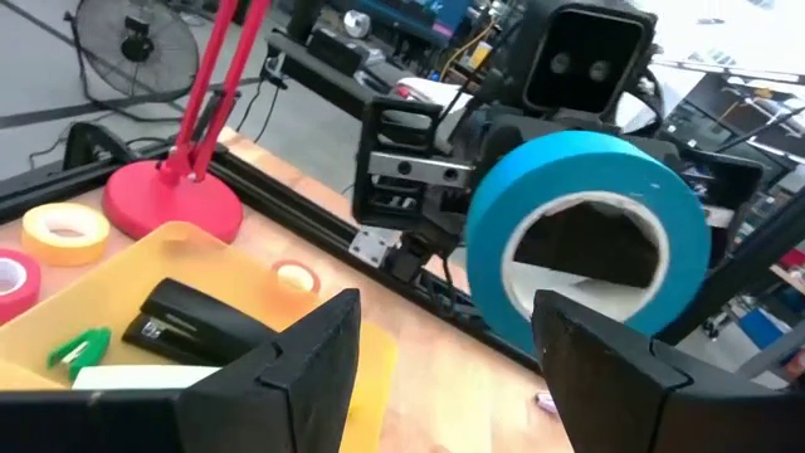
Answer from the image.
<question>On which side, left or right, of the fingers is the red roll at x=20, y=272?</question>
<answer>I'd say left.</answer>
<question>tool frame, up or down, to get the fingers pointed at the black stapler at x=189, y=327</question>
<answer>Move the gripper down.</answer>
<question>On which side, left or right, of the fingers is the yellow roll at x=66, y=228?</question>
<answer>I'd say left.</answer>
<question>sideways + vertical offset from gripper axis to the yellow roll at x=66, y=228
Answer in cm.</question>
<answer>The gripper should go 32.5 cm to the left and 7.0 cm down.</answer>
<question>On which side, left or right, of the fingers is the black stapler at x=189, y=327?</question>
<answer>I'd say left.</answer>
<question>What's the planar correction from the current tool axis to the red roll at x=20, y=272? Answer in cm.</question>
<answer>To line the gripper up with the red roll at x=20, y=272 in its own frame, it should move 31.3 cm to the left and 8.3 cm down.</answer>
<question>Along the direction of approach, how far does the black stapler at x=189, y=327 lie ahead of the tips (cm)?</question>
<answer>The black stapler at x=189, y=327: 18.8 cm.</answer>
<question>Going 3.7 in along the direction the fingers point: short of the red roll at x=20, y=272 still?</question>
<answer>yes</answer>
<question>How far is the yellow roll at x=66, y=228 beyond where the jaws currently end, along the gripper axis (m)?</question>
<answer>Still 0.253 m.</answer>
